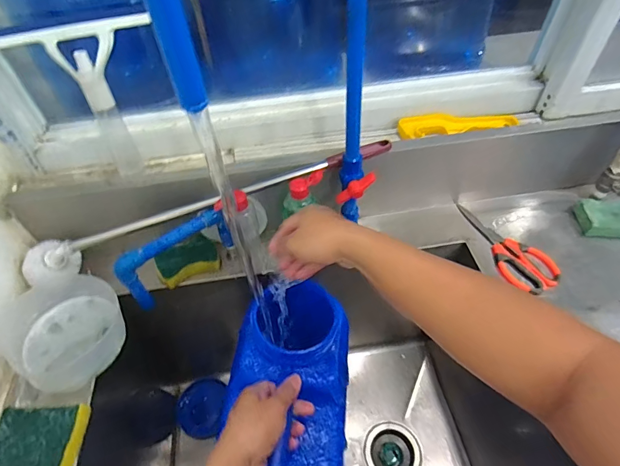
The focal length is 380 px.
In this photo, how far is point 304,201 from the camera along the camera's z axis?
56.8 centimetres

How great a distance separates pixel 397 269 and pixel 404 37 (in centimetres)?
58.9

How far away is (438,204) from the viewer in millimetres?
712

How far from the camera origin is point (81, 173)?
65.4 cm

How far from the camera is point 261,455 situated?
0.374 m

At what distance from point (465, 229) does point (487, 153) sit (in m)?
0.184

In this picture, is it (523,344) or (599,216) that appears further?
(599,216)

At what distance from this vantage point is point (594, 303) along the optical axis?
57.6 centimetres

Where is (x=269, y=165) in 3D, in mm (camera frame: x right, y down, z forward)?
(-65, -108, 612)

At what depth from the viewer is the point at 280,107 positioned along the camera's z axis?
2.158ft

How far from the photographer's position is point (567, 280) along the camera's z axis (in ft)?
1.999

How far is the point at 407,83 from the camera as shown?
0.671m

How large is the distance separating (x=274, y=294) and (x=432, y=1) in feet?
1.982

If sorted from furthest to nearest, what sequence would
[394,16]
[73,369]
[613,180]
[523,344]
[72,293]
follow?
[394,16]
[613,180]
[72,293]
[73,369]
[523,344]

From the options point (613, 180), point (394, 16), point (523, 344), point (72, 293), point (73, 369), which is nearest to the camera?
point (523, 344)

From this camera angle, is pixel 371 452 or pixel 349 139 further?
pixel 371 452

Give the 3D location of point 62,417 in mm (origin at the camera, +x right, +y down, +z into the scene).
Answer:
(-304, 226, 472)

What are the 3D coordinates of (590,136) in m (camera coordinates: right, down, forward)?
(0.465, -0.159, 0.636)

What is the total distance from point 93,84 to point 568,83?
73.7cm

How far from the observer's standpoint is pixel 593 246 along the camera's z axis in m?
0.660

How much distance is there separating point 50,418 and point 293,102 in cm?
57.0

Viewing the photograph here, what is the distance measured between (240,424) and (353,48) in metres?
0.422

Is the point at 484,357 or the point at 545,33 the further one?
the point at 545,33
